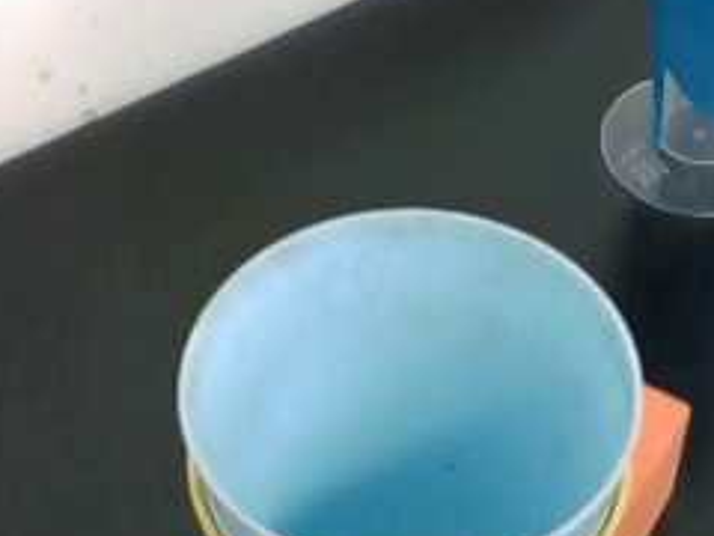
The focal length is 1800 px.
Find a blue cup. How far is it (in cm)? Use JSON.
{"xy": [415, 385], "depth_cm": 34.2}
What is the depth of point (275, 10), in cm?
51.9
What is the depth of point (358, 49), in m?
0.533
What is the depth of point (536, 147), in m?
0.511
